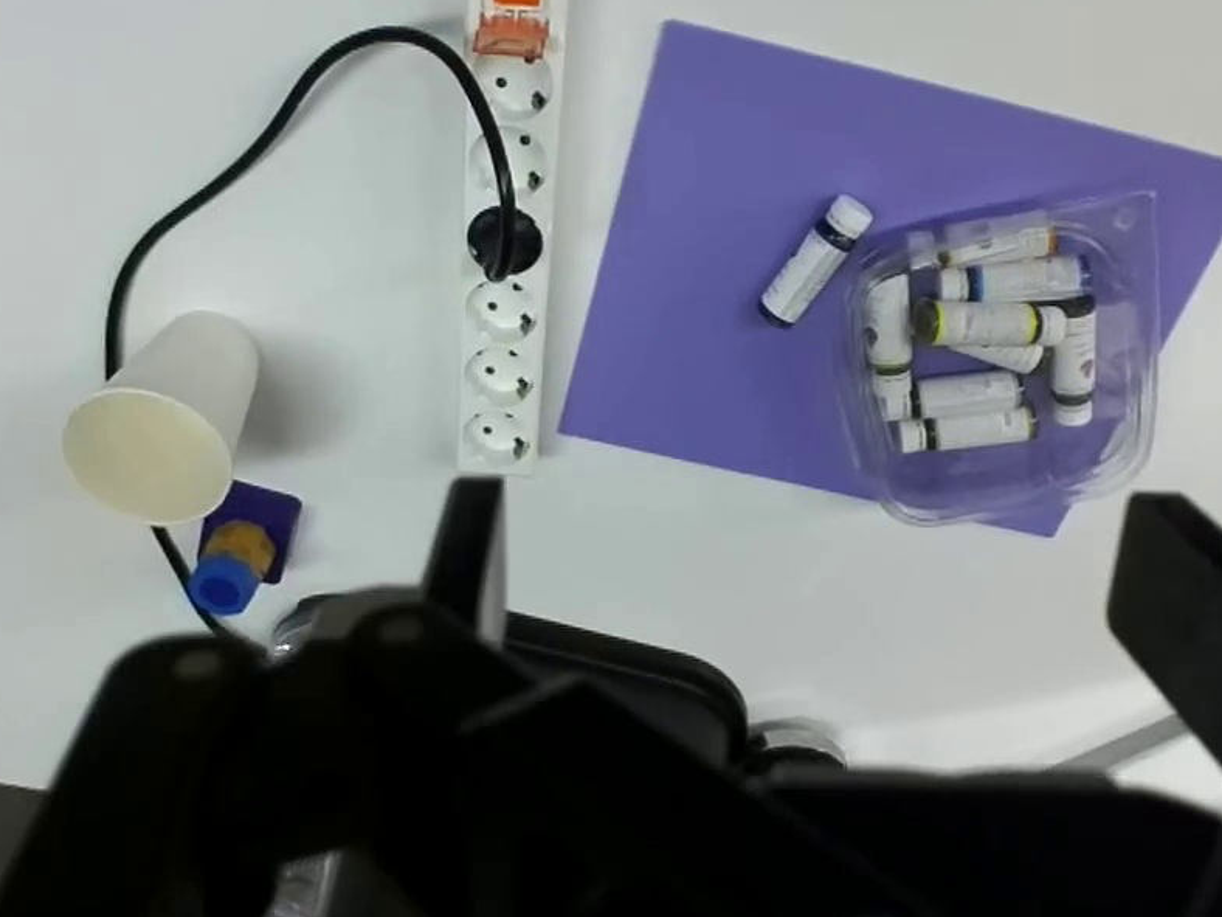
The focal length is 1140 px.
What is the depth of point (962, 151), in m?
0.606
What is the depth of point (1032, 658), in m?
0.801
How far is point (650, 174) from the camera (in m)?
0.616
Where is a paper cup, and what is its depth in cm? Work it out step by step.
Position in the image: (152, 435)
Endpoints: (100, 500), (257, 352)
Size in the image = sqrt((257 - 100)^2 + (500 - 352)^2) = 216 px
True size ≈ 11.8 cm
Distance = focal length * true size / size in the image = 1140 * 11.8 / 216 = 62.3 cm
